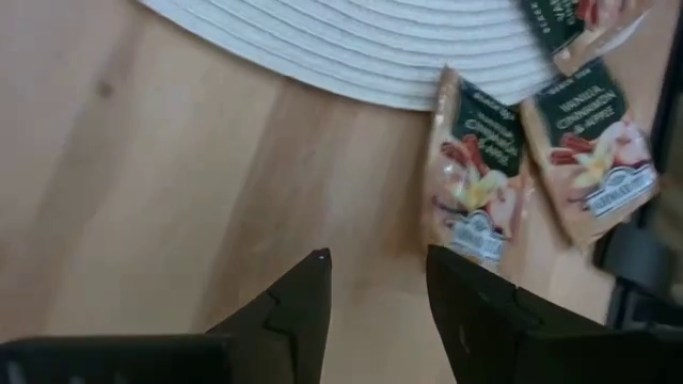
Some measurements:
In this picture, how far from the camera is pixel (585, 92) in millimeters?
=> 148 mm
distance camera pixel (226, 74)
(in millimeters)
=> 103 mm
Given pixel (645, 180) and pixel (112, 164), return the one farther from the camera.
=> Pixel (645, 180)
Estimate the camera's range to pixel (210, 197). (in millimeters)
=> 101 mm
